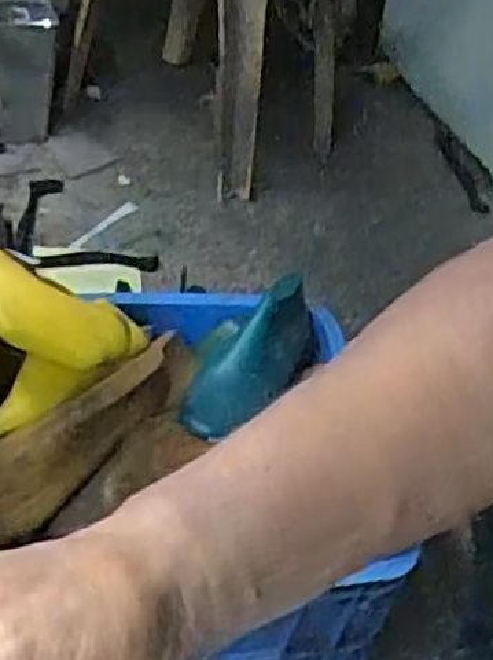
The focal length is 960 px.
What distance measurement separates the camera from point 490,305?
14.57 inches

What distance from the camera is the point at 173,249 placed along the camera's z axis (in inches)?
63.32

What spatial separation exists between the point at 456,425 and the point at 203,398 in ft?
1.98

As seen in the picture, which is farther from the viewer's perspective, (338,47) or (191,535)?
(338,47)

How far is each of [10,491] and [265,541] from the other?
63.6 centimetres

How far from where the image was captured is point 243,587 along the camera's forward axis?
28.6 cm

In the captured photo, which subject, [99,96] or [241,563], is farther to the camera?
[99,96]

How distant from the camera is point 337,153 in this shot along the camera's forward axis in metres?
1.88

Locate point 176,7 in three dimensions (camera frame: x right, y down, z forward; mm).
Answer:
(-142, -654, 1899)

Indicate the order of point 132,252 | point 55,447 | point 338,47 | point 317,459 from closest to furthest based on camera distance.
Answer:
1. point 317,459
2. point 55,447
3. point 132,252
4. point 338,47

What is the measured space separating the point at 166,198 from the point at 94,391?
2.847ft

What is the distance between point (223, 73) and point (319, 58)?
0.744 feet

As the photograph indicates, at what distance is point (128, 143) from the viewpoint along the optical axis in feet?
6.05

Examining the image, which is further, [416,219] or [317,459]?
[416,219]

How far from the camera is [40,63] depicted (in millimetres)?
1724

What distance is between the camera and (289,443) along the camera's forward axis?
31.2 centimetres

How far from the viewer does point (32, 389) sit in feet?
2.99

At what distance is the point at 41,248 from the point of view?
154.6cm

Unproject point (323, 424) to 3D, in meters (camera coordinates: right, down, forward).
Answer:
(0.025, 0.031, 0.321)

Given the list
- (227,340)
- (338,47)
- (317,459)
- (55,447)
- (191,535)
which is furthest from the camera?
(338,47)

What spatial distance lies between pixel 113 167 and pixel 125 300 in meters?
0.74

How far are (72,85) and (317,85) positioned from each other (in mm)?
479

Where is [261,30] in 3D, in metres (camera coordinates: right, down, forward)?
(0.027, -0.520, 1.636)
